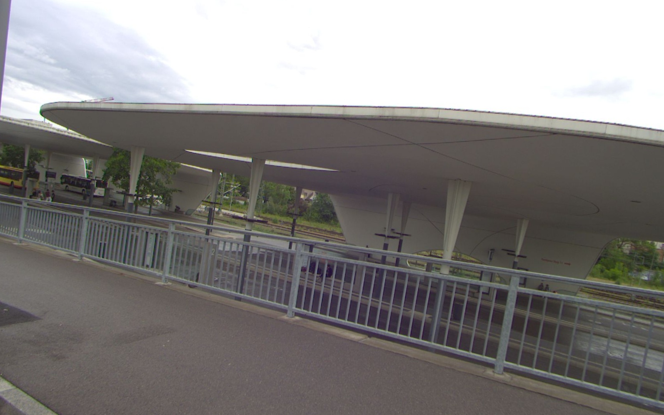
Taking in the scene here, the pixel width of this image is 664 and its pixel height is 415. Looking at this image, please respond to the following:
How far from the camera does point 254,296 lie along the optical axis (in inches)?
878

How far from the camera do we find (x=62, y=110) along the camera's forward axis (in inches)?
730

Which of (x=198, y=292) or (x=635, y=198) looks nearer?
(x=635, y=198)

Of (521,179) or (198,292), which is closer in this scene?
(521,179)

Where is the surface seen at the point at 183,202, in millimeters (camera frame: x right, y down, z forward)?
(-24550, -718, 67762)

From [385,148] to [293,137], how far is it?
3.13 meters

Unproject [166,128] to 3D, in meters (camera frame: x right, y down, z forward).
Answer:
(-6.66, -3.01, 16.61)

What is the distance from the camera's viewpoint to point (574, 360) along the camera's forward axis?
62.9ft

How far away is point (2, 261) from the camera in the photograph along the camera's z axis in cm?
706

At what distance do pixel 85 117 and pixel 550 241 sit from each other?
3930 centimetres

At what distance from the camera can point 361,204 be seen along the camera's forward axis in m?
50.3

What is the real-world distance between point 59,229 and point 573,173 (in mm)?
12032

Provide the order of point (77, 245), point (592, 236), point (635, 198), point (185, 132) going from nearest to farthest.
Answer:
point (77, 245)
point (635, 198)
point (185, 132)
point (592, 236)

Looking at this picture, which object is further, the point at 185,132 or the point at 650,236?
the point at 650,236

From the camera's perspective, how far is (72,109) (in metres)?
17.9

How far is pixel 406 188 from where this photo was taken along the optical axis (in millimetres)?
22987

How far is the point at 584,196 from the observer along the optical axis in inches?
516

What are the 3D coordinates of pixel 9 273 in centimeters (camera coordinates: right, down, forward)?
(-491, 96, 613)

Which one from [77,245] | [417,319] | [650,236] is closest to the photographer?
[77,245]

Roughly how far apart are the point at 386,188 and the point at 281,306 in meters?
9.30

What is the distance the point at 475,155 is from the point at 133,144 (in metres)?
18.5

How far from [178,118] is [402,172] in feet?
27.0

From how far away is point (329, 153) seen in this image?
45.6ft
